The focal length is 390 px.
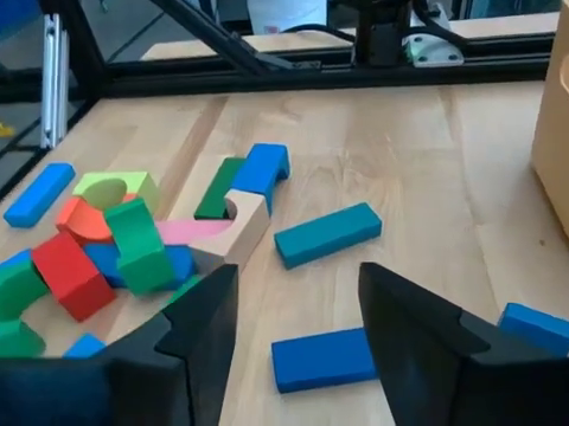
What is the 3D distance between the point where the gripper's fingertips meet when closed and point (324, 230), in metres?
0.162

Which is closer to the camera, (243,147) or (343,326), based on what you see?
(343,326)

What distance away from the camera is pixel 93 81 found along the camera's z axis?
482 mm

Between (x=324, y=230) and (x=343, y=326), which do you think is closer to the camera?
(x=343, y=326)

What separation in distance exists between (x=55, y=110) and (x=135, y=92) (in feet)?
0.329

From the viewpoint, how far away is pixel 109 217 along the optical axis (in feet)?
0.847

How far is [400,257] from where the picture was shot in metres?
0.263

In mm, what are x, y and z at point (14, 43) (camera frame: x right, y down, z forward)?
(-2231, -1407, 3025)

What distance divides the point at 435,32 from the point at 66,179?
1.351ft

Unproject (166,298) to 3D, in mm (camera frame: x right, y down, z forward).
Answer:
(-80, 58, 256)

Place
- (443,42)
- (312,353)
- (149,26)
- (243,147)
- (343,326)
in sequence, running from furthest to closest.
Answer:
(149,26) > (443,42) > (243,147) > (343,326) > (312,353)

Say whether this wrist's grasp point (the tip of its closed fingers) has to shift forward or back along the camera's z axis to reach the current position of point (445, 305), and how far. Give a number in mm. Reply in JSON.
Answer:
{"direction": "back", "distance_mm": 29}

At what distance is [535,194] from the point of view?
0.292 metres

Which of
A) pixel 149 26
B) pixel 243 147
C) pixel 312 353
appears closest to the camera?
pixel 312 353

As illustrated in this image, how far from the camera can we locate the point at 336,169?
1.109 feet

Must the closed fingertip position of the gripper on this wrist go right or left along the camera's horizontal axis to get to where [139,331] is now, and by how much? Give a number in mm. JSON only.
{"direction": "left", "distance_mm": 30}

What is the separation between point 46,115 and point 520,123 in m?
0.494

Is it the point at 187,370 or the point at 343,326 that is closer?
the point at 187,370

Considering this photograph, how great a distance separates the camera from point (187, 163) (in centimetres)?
36.8

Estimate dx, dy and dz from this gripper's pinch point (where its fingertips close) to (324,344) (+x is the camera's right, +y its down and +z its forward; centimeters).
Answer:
(1.7, 5.3, 10.0)

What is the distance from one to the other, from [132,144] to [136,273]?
0.221 metres

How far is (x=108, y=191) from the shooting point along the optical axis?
0.318m

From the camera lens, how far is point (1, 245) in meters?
0.311

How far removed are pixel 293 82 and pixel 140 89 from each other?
19.9 cm

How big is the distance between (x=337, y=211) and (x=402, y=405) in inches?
8.85

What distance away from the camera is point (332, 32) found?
1.765 feet

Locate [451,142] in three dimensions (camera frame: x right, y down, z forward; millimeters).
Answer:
(146, -62, 348)
